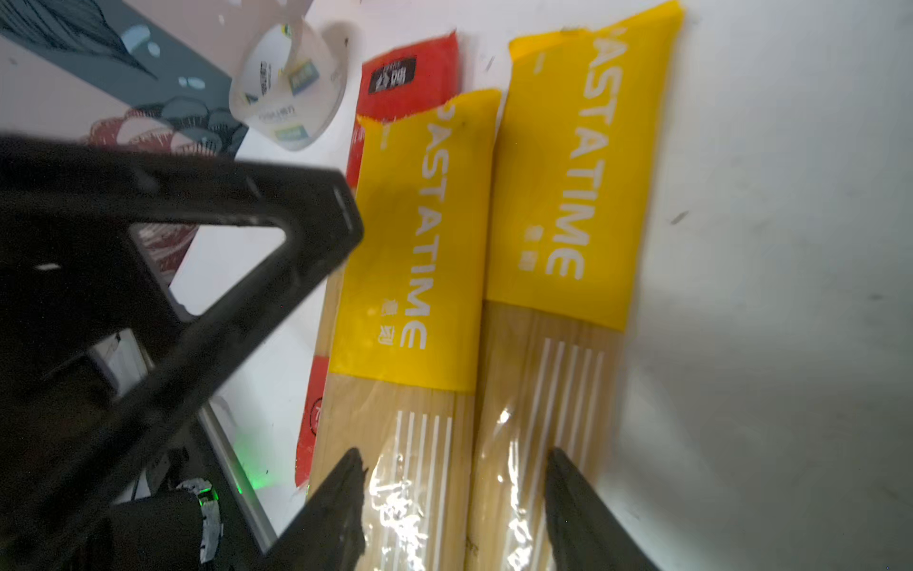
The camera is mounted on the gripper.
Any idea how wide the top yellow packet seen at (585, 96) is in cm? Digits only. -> 7.7
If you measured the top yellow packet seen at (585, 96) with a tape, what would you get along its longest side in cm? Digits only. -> 13.6
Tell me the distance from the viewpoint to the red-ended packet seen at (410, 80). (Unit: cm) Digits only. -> 21.9
